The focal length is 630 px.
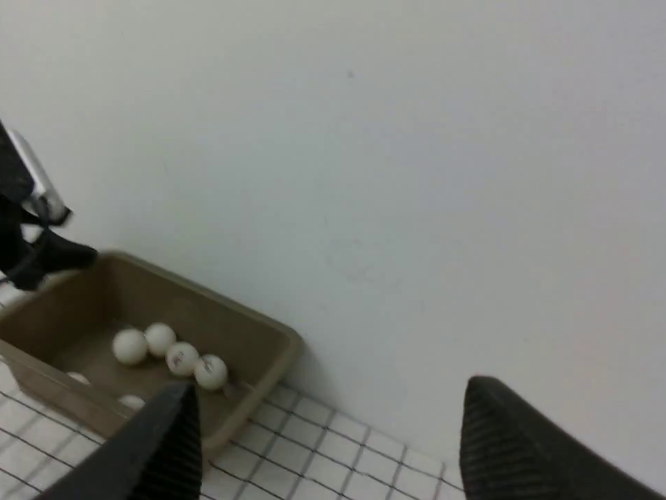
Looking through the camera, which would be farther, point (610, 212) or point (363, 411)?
point (363, 411)

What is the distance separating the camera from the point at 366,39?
21.02 inches

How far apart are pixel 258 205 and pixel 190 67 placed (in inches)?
6.01

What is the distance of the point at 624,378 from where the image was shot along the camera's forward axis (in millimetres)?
601

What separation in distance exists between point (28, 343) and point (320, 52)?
1.463ft

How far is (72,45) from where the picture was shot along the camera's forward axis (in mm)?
660

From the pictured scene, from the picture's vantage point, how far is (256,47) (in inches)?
22.70

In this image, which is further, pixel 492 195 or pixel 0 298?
pixel 0 298

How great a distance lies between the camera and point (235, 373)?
766 millimetres

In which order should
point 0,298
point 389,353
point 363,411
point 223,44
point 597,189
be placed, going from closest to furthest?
1. point 597,189
2. point 223,44
3. point 389,353
4. point 363,411
5. point 0,298

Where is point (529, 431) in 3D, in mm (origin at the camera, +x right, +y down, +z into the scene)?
(30, 28, 97)

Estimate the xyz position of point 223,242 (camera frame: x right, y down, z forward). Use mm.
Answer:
(-124, -9, 706)

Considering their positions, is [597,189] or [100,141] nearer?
[597,189]

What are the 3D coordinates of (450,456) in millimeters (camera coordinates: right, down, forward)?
(135, 238, 728)

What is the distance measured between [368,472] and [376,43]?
46.8 centimetres

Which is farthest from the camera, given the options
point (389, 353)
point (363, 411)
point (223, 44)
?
point (363, 411)

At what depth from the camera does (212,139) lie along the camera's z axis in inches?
25.36

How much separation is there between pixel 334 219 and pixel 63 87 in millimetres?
339

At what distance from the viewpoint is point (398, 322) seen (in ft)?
2.18

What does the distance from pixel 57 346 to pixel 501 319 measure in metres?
0.50

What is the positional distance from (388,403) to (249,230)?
25.6 centimetres

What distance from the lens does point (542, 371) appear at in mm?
630

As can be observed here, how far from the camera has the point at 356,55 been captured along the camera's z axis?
1.785 feet
